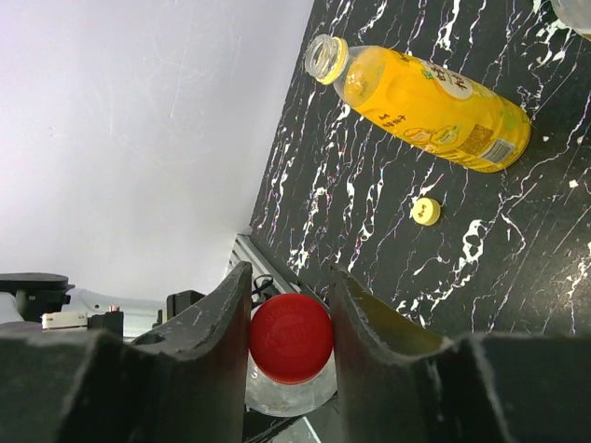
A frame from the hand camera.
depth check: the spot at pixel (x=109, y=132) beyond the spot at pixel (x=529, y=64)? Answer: yes
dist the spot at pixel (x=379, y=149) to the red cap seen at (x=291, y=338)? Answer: 0.421 metres
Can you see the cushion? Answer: no
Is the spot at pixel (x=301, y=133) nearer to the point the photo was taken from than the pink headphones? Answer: I can't spot any pink headphones.
